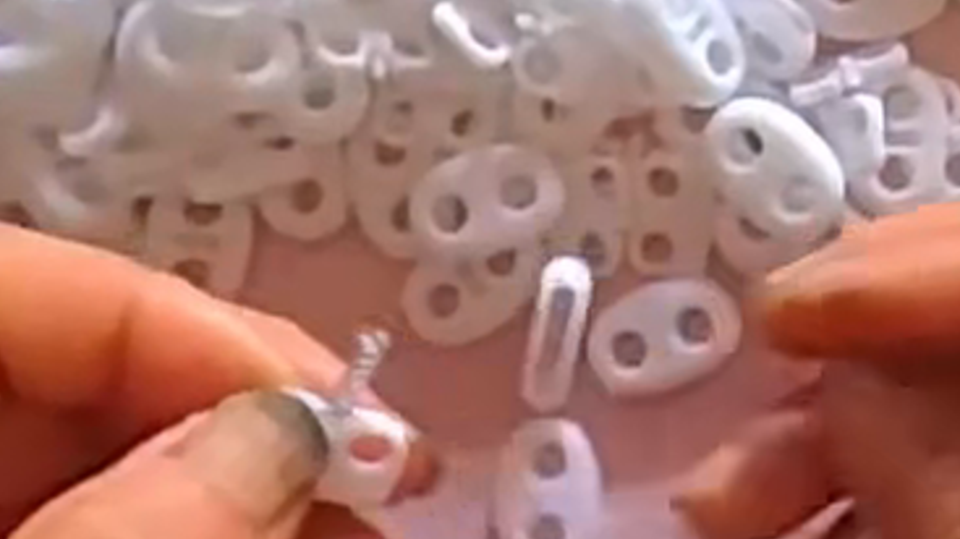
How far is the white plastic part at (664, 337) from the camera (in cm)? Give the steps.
Opposite edges: (588, 337), (741, 337)
Real size: about 2.2 cm
Size in pixels = 741 - 588 = 153 px
Focal length: about 2010 px
Depth = focal length * real size / size in pixels = 2010 * 2.2 / 153 = 28.9 cm
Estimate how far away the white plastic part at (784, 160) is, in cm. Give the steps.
Opposite edges: (773, 100), (773, 236)
Real size: about 2.0 cm
Size in pixels = 236 - 100 = 136 px
Depth = focal length * real size / size in pixels = 2010 * 2.0 / 136 = 29.6 cm
